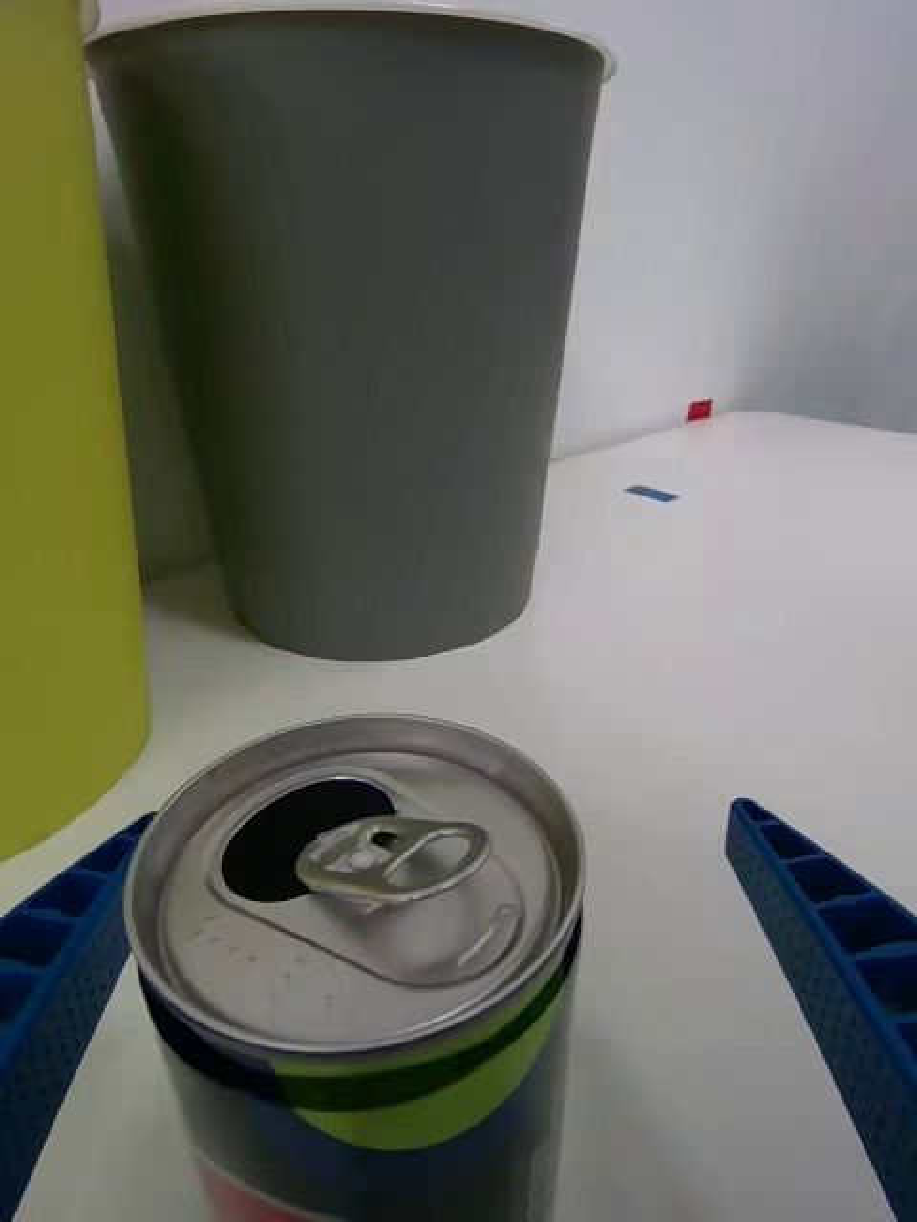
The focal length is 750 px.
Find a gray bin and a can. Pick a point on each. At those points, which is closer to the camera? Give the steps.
Gray bin: pixel (362, 291), depth ≈ 25.8 cm
Can: pixel (342, 969), depth ≈ 7.4 cm
Depths: 7.4 < 25.8
Answer: can
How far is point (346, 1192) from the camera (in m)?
0.07
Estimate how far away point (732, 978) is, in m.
0.19
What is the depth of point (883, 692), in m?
0.31
